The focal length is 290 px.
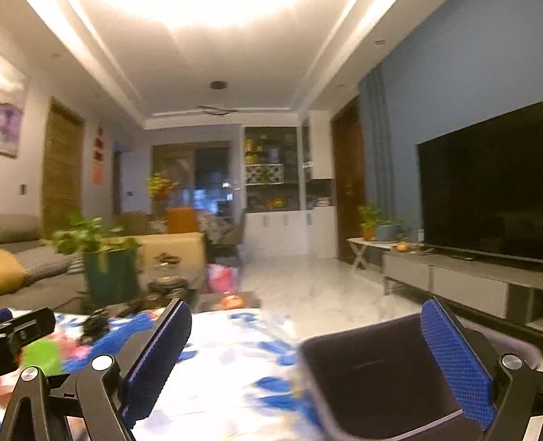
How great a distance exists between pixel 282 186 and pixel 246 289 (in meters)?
2.52

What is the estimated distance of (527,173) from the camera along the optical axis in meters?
1.05

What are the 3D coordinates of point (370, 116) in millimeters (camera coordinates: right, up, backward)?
(1120, 1217, -3095)

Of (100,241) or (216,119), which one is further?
(216,119)

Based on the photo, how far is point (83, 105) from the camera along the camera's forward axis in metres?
3.00

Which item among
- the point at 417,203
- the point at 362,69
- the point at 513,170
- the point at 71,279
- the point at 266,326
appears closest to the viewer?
the point at 266,326

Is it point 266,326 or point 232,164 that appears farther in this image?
point 232,164

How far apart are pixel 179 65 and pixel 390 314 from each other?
11.392ft

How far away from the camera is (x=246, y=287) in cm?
296.2

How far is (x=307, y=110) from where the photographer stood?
14.488 feet

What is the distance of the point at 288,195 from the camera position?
16.549 feet

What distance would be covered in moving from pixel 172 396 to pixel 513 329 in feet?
4.64

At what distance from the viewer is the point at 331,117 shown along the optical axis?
4455 millimetres

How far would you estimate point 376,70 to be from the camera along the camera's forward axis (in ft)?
9.30

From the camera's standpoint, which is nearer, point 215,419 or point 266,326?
point 215,419

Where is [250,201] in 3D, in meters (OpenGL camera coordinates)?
(-0.358, 0.331, -5.017)

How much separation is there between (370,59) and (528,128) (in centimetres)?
218.2

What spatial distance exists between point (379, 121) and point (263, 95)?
2030 mm

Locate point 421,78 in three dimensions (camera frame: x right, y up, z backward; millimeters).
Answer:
(1258, 1242, -2062)

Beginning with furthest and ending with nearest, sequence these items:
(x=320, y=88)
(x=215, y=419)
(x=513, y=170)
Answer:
(x=320, y=88) > (x=513, y=170) > (x=215, y=419)

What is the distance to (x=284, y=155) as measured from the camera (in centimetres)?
503.6

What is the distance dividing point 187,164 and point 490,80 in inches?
181.17

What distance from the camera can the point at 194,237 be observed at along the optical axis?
2.27 metres
